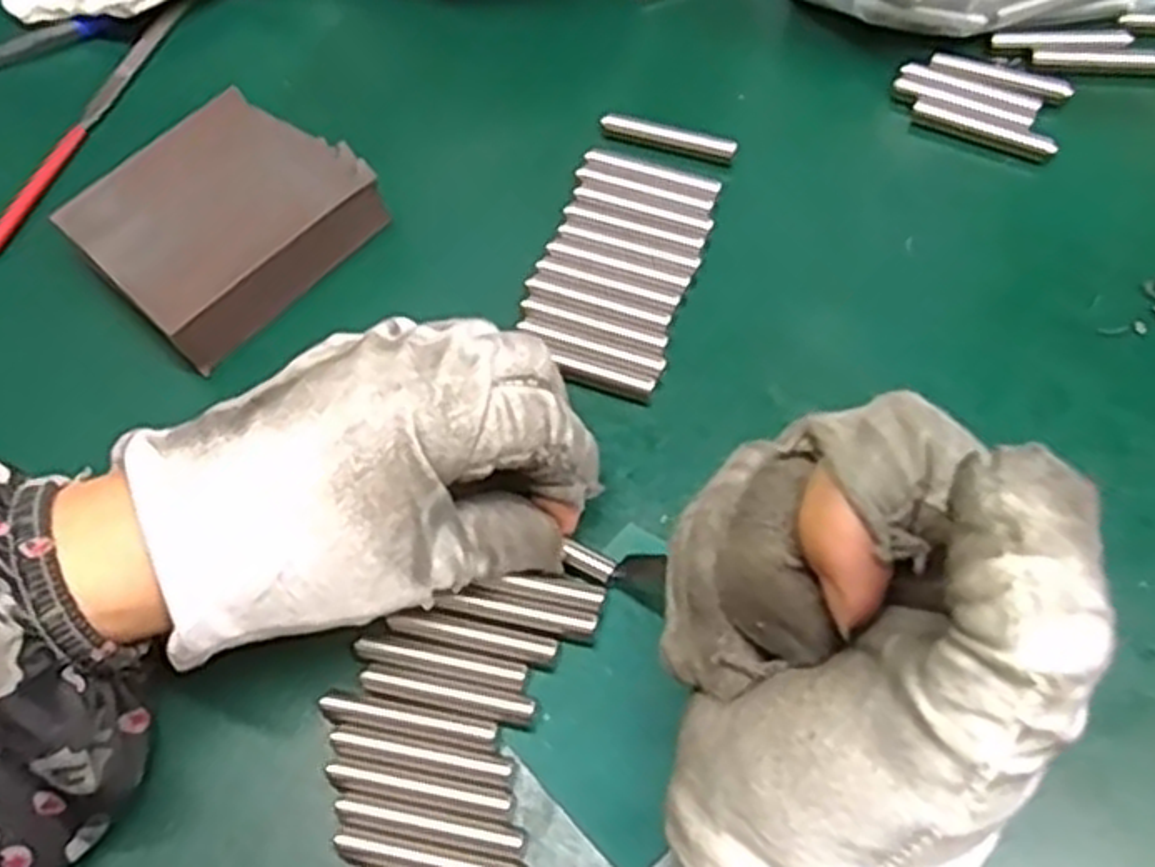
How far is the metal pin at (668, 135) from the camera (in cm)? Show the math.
Opposite edges: (599, 123), (735, 153)
Actual span ≈ 4.8 cm
Span in pixels = √((735 - 599)² + (153 - 123)²) = 139 px
Focal length ≈ 1030 px
Distance = focal length × actual span / span in pixels = 1030 × 4.8 / 139 = 35.6 cm
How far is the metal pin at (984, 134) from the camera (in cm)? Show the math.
Opposite edges: (909, 110), (1055, 153)
Actual span ≈ 5.2 cm
Span in pixels = √((1055 - 909)² + (153 - 110)²) = 152 px
Distance = focal length × actual span / span in pixels = 1030 × 5.2 / 152 = 35.2 cm
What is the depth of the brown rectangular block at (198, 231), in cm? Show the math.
Opposite edges: (140, 312), (344, 142)
Actual span ≈ 8.8 cm
Span in pixels = √((344 - 140)² + (312 - 142)²) = 266 px
Distance = focal length × actual span / span in pixels = 1030 × 8.8 / 266 = 34.1 cm
